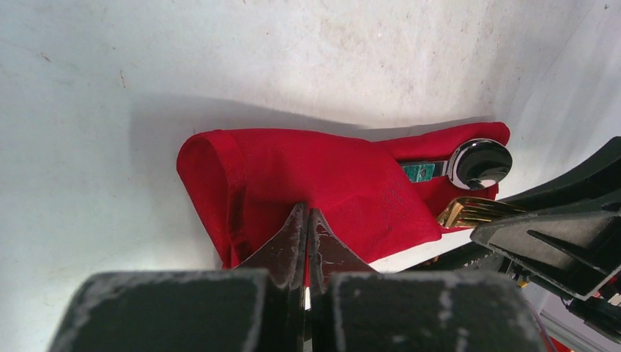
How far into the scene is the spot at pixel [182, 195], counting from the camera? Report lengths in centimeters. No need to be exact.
13

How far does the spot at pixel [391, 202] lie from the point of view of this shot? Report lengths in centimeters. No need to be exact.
18

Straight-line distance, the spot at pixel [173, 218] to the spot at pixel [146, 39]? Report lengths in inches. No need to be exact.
3

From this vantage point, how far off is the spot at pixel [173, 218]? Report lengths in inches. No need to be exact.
5

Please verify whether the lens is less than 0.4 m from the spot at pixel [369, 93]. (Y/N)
Y.

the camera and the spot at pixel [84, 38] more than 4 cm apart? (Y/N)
Y.

